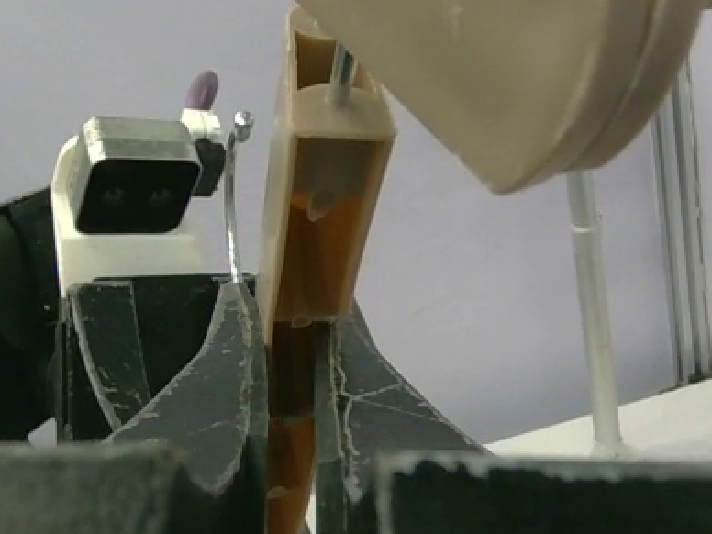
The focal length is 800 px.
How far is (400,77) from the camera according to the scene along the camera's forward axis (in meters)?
0.078

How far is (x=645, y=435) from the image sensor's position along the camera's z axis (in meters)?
0.851

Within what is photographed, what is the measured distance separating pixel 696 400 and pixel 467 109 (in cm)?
91.3

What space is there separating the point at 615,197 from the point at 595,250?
23.5 centimetres

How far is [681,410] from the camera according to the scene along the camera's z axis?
34.98 inches

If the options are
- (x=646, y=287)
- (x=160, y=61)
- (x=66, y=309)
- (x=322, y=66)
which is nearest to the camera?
(x=322, y=66)

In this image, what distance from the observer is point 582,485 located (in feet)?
0.114

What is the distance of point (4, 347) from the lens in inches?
14.50

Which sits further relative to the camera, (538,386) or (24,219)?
(538,386)

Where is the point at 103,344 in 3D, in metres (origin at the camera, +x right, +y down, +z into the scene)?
(-0.085, 0.026, 0.265)

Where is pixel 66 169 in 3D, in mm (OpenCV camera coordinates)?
(-109, -37, 290)

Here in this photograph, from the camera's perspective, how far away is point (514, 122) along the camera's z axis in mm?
70

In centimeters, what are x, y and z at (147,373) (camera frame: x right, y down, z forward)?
(-7.3, 3.7, 27.6)

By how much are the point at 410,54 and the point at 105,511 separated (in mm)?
55

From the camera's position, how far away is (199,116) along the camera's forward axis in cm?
30.8

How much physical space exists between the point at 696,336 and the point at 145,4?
0.730 meters

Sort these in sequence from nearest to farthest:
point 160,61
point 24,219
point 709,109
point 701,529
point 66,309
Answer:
point 701,529 < point 66,309 < point 24,219 < point 160,61 < point 709,109

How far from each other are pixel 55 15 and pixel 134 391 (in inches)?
23.39

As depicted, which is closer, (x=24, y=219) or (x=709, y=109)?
(x=24, y=219)

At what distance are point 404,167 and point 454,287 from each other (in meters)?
0.150

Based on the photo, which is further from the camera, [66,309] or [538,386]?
[538,386]

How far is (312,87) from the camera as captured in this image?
0.097m

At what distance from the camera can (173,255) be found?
0.308 meters
